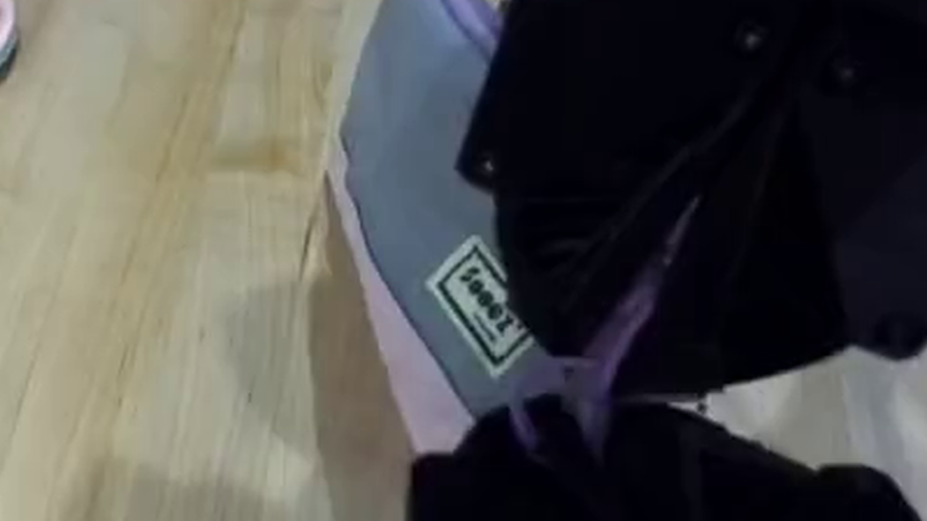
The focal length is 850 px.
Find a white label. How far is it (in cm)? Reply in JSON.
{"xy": [468, 284], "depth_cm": 20.3}
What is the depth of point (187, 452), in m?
0.30
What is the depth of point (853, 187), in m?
0.14
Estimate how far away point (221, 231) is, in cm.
34.6
